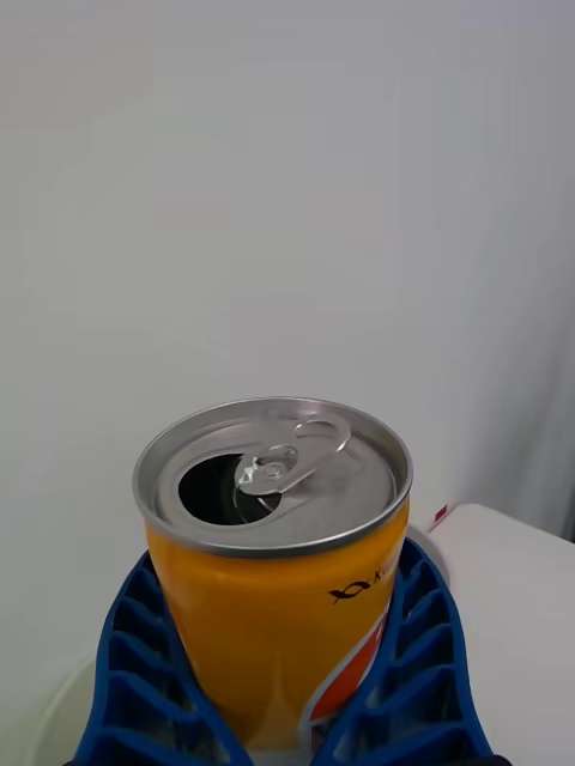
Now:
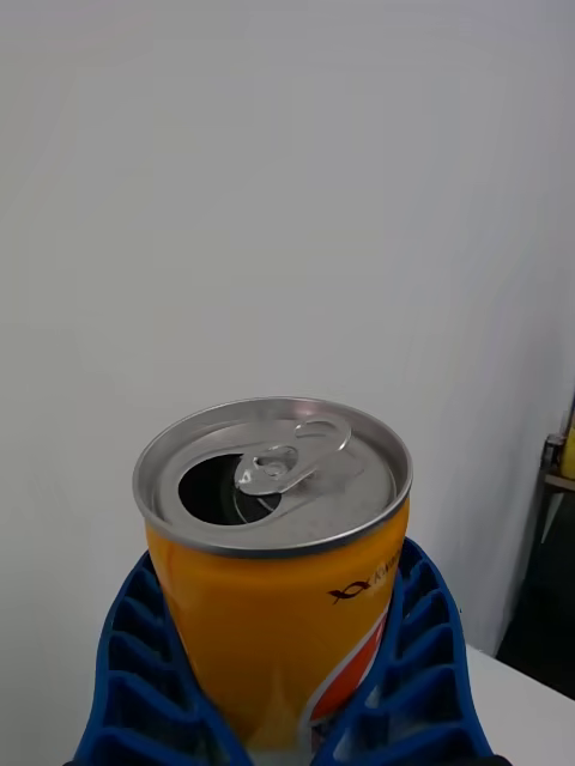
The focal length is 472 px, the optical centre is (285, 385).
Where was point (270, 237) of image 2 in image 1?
[329, 230]
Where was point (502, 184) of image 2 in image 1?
[509, 155]
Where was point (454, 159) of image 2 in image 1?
[460, 150]
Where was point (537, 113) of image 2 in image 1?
[544, 88]
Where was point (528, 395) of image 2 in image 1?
[557, 321]
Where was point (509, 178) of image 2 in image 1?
[517, 148]
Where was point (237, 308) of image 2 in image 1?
[313, 272]
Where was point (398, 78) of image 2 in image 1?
[409, 111]
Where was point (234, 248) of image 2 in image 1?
[310, 240]
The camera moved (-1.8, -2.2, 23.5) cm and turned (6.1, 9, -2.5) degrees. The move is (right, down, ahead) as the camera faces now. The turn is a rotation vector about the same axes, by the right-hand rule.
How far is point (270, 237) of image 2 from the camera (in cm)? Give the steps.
In image 1: (329, 230)
Lens distortion: small
Corrected for the turn = (329, 230) rotated by (-6.1, -9, 2.5) degrees = (260, 285)
Disparity in y = 285 − 237 = 48 px
Pixels from centre = 285 − 385 = -100 px
Depth = (focal length × move down − pixels from centre × move ahead) / disparity = (472 × (-2.2) − (-100) × 23.5) / 48 = (-1038.4 − (-2350)) / 48 = 1311.6 / 48 = 27.3 cm
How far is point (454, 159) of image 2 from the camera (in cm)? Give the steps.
In image 1: (460, 150)
Lens distortion: small
Corrected for the turn = (460, 150) rotated by (-6.1, -9, 2.5) degrees = (382, 224)
Disparity in x = 382 − 454 = -72 px
Pixels from centre = 382 − 285 = 97 px
Depth = (focal length × move right − pixels from centre × move ahead) / disparity = (472 × (-1.8) − 97 × 23.5) / (-72) = (-849.6 − 2279.5) / (-72) = -3129.1 / (-72) = 43.5 cm
